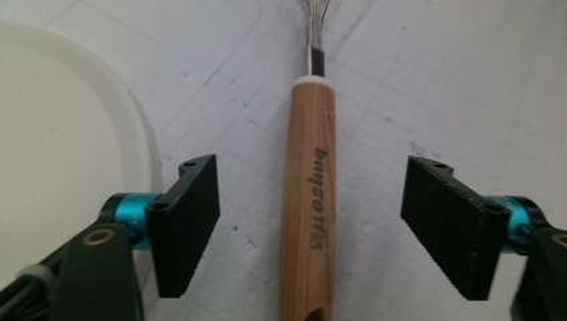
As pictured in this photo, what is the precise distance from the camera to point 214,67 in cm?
16.8

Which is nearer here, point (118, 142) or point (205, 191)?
point (205, 191)

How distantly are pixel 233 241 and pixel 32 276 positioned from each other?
0.075 m

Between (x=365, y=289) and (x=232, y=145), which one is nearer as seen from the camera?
(x=365, y=289)

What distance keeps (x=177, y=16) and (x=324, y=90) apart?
0.115 meters

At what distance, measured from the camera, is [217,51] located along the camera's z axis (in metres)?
0.174

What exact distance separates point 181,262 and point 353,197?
91 millimetres

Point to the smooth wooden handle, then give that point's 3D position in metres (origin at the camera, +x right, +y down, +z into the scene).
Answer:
(308, 194), at (0.010, 0.014, 0.116)

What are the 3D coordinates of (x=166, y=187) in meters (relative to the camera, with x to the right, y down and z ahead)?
(-0.055, 0.013, 0.136)

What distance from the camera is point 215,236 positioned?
12.7 cm

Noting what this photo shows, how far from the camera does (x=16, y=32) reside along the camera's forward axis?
154 mm

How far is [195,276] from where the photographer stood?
120 millimetres

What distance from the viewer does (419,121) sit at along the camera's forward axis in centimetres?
16.3

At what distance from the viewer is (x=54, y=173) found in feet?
0.404

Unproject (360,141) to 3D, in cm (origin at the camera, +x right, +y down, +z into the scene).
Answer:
(4.1, -1.0, 15.4)

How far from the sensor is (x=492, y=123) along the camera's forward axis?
0.166 meters

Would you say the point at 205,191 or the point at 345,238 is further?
the point at 345,238

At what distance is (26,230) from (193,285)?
0.068 meters
